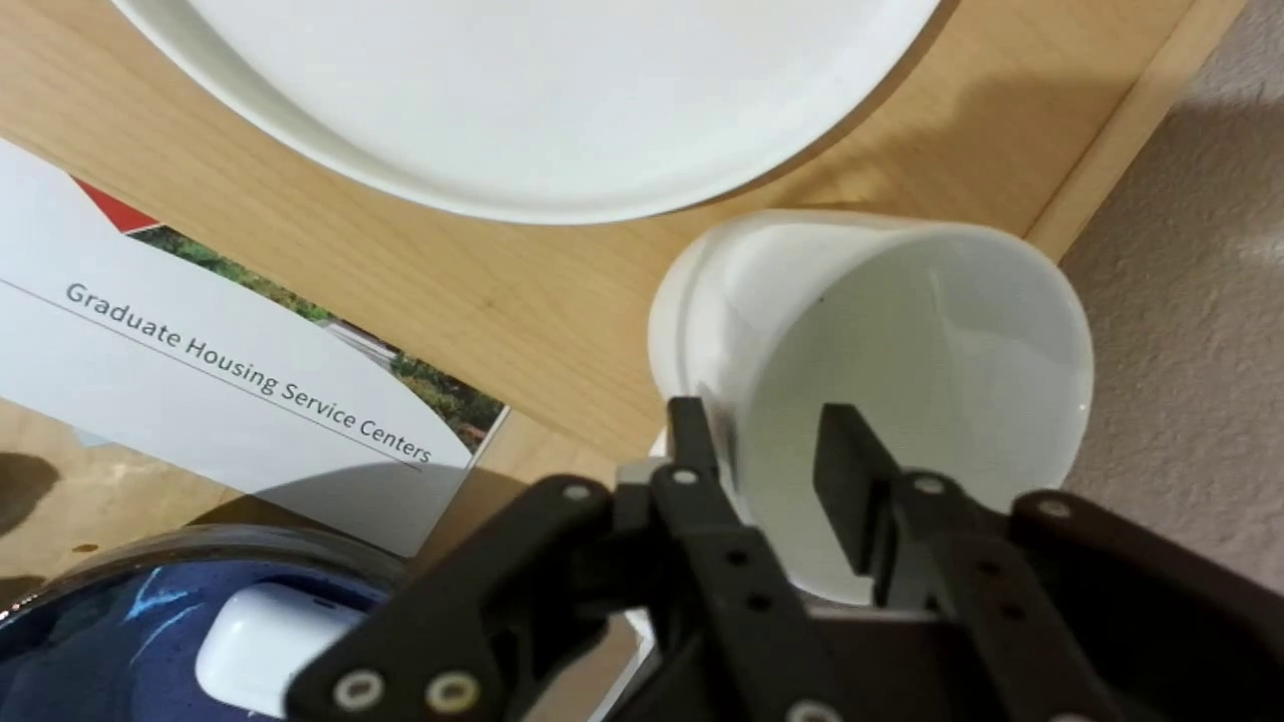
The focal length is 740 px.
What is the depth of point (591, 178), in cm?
22.5
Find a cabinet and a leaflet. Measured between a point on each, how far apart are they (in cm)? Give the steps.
Cabinet: at (532, 311), depth ≈ 24.1 cm
Leaflet: at (251, 370), depth ≈ 25.5 cm
Difference in the image plane ≈ 10.1 cm
Depth difference = 25.5 - 24.1 = 1.4 cm
Total distance = sqrt(difference in the image plane^2 + depth difference^2) = sqrt(10.1^2 + 1.4^2) = 10.2 cm
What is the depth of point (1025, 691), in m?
0.073
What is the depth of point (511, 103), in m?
0.214
